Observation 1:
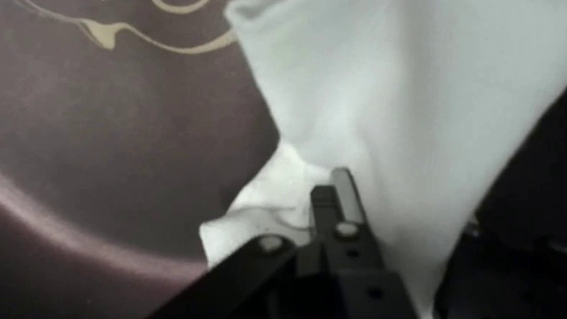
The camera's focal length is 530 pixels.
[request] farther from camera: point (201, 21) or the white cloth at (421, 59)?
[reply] point (201, 21)
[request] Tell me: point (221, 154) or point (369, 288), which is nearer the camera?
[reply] point (369, 288)
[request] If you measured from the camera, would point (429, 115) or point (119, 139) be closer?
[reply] point (429, 115)
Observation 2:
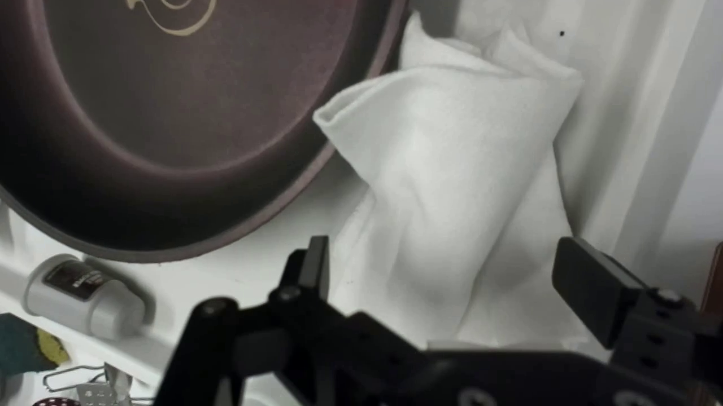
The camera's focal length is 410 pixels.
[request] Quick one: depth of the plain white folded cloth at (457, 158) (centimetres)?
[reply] 14.2 centimeters
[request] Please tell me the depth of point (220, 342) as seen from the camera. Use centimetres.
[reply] 9.1 centimeters
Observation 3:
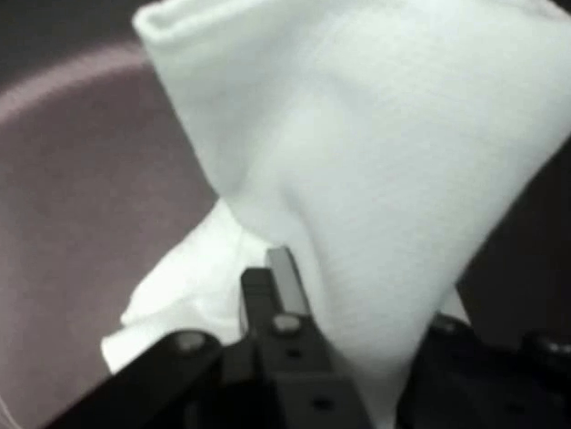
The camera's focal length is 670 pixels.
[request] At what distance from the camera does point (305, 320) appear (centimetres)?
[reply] 12.6 centimeters
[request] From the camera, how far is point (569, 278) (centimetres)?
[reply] 19.6 centimeters
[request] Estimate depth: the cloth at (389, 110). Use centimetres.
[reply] 13.3 centimeters
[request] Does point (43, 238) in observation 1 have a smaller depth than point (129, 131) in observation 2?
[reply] yes
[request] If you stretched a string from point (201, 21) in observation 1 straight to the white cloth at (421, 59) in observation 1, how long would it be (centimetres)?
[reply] 8.2 centimeters
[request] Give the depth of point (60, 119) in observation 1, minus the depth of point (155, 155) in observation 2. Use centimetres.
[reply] -6.6 centimeters
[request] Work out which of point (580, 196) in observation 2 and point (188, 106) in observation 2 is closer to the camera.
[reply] point (580, 196) in observation 2
